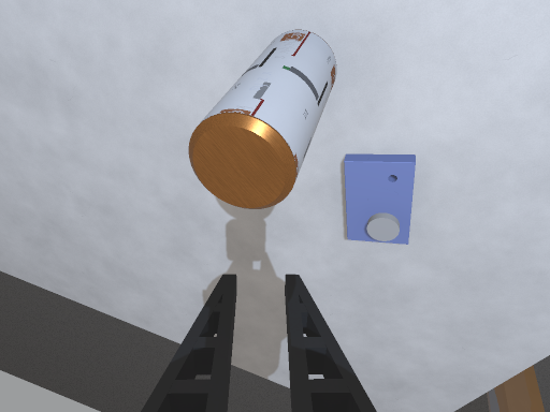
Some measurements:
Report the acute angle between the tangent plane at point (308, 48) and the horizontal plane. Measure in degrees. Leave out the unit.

90

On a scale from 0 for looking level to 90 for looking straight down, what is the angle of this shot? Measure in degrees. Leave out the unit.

48

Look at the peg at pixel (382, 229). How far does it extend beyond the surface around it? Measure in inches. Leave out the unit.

0.3

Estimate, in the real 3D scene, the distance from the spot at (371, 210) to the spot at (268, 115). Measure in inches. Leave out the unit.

7.3

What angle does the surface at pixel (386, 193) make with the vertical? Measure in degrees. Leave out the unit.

90

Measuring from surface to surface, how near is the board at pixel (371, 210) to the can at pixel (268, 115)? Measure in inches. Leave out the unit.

2.0

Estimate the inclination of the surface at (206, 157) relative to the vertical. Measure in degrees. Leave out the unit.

90

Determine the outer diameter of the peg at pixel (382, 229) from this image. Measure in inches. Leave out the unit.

1.0

